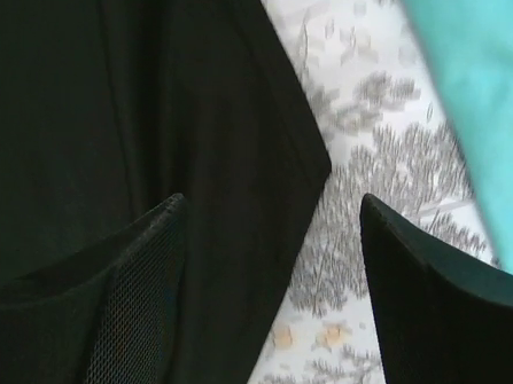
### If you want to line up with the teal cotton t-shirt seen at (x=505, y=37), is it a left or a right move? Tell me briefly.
To grasp the teal cotton t-shirt seen at (x=505, y=37), the jaws have to slide right.

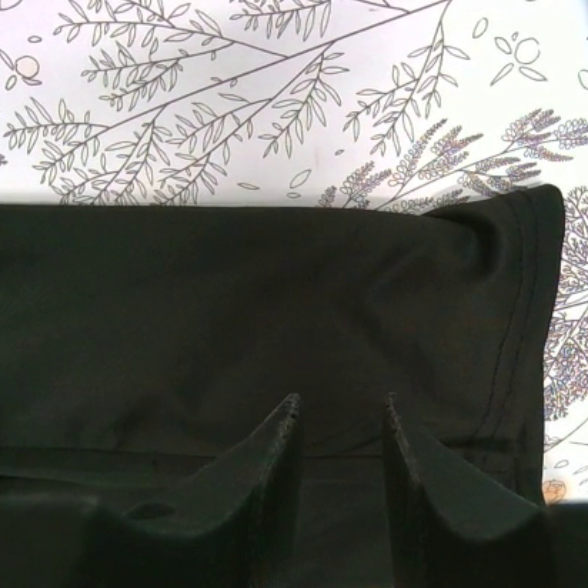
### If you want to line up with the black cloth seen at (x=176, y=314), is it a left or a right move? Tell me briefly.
To grasp the black cloth seen at (x=176, y=314), the jaws have to slide left.

